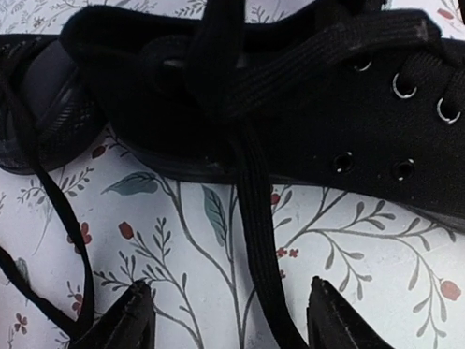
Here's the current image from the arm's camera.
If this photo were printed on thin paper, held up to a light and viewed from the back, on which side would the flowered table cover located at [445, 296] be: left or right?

left

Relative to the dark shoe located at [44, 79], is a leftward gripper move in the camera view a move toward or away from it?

toward

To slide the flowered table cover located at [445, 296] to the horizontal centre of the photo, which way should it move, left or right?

left

